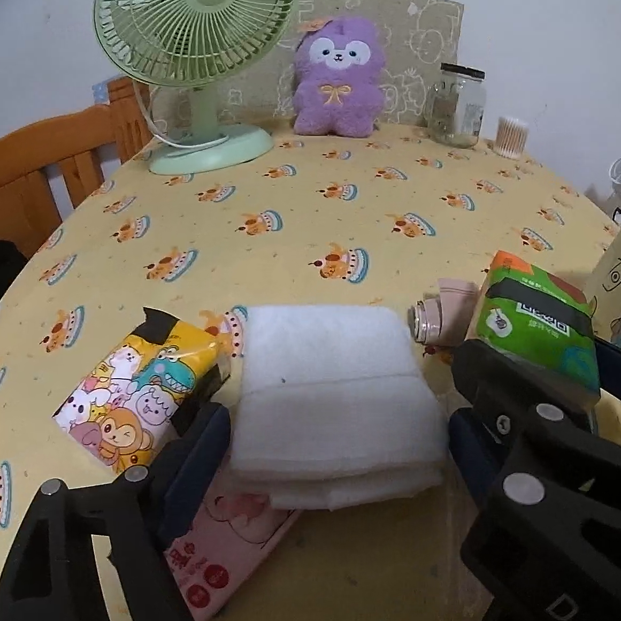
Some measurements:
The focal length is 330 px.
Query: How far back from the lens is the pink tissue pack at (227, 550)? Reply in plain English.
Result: The z-distance from the camera to the pink tissue pack at (227, 550) is 8.6 centimetres.
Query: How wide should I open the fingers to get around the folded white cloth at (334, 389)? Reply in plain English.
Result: For the folded white cloth at (334, 389), the width is 7.2 centimetres.
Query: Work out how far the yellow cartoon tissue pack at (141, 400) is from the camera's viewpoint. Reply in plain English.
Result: The yellow cartoon tissue pack at (141, 400) appears at a camera distance of 10.6 centimetres.
